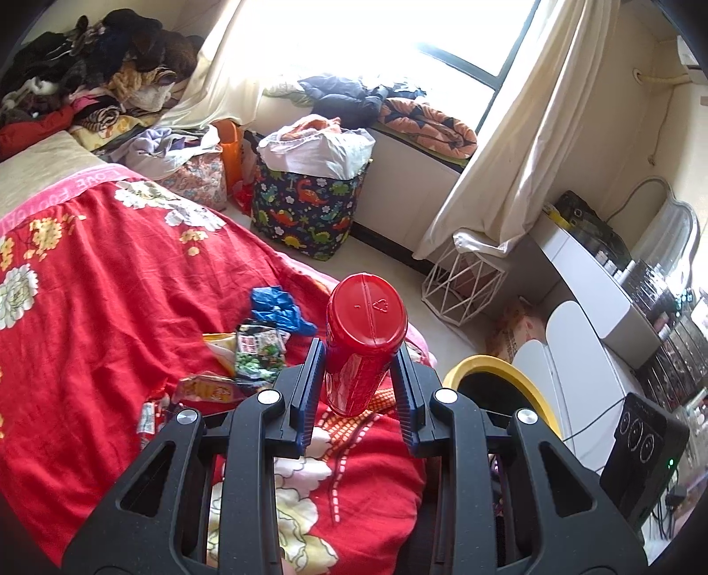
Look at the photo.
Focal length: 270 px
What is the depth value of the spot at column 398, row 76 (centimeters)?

The camera sees the spot at column 398, row 76 at a depth of 132.9 cm.

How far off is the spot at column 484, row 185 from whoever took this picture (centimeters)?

Relative to the camera, the spot at column 484, row 185 sits at a depth of 115.4 cm.

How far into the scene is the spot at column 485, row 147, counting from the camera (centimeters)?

Measured from the camera, the spot at column 485, row 147 is 103.4 cm away.

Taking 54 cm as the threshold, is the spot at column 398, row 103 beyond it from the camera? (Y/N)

Y

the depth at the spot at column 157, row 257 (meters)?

The spot at column 157, row 257 is at a depth of 0.305 m.

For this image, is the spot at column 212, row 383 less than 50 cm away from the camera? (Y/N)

Y

